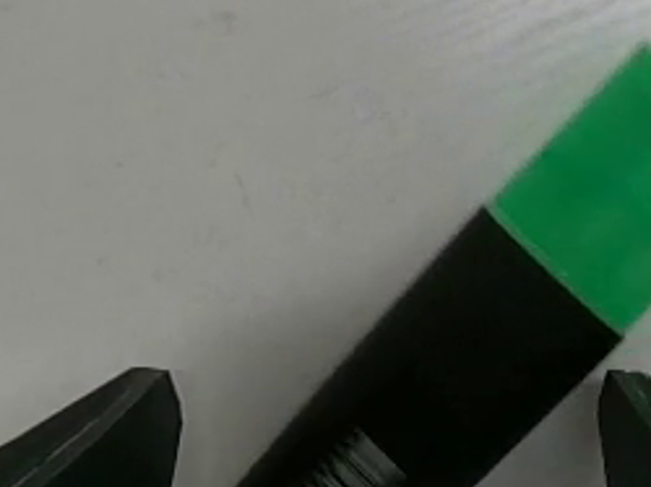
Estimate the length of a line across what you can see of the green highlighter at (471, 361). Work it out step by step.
Actual span ≈ 2.7 cm
Edges: (403, 294), (537, 425)
Apparent span = √((537 - 403)² + (425 - 294)²) = 187 px
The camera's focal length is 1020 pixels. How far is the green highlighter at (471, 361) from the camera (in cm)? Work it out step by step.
Distance from the camera = focal length · actual span / apparent span = 1020 · 2.7 / 187 = 14.7 cm
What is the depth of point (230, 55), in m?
0.153
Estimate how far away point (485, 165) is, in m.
0.151
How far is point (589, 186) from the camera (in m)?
0.139
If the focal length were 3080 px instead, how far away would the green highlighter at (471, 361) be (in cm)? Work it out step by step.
Distance from the camera = focal length · actual span / apparent span = 3080 · 2.7 / 187 = 44.5 cm
